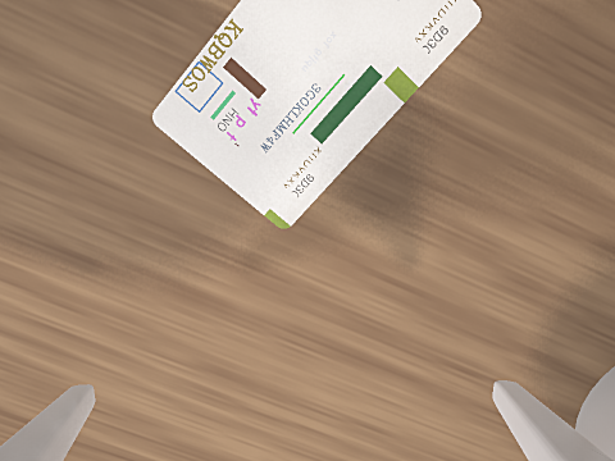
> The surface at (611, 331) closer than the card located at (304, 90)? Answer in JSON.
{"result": false}
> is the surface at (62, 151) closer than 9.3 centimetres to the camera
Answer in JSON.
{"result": false}
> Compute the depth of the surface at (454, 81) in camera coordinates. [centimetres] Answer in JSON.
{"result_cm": 14.6}
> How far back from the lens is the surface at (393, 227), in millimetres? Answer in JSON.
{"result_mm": 159}
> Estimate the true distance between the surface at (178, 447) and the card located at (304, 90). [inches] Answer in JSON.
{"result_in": 5.4}
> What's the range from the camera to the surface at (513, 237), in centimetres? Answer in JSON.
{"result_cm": 16.3}
